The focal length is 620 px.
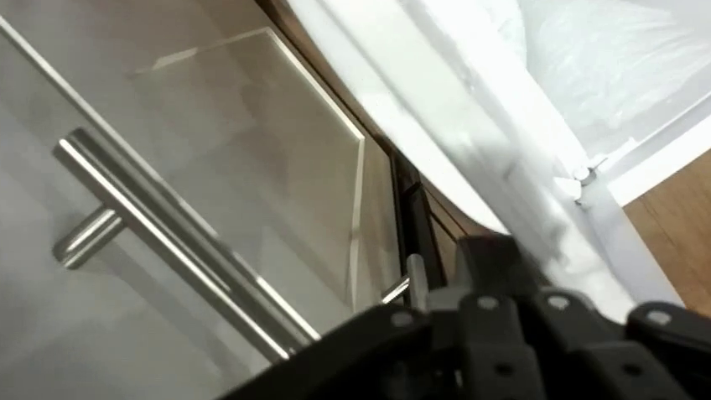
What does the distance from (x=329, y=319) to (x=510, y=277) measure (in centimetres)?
20.8

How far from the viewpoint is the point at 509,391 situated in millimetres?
91

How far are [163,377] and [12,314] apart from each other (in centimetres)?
4.9

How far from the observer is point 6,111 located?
224 millimetres

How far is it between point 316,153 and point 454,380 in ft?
1.461

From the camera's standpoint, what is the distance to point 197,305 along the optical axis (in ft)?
0.774

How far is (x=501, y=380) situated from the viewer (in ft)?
0.308

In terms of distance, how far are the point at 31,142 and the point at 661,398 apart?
0.215 metres

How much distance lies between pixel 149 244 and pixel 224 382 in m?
0.059

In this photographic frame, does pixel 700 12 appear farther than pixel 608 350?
Yes

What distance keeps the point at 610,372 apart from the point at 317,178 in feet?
1.384

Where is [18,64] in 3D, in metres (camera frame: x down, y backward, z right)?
(-0.054, -0.252, -0.133)

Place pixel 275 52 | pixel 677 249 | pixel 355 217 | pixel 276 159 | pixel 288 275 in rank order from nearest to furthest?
pixel 288 275
pixel 276 159
pixel 355 217
pixel 275 52
pixel 677 249

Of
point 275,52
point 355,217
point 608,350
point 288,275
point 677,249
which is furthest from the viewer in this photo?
point 677,249

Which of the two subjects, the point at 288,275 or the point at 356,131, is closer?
the point at 288,275

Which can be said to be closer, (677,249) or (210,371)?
(210,371)

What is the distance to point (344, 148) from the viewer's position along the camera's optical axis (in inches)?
26.43

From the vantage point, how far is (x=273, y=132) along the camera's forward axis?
19.40 inches

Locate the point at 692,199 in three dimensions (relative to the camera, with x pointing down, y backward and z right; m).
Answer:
(-0.001, -1.007, 0.564)

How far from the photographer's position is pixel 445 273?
0.516m

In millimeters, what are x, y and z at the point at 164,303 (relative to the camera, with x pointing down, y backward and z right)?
(37, -221, -68)

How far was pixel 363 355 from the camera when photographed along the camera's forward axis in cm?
10.8

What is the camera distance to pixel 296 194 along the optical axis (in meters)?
0.437
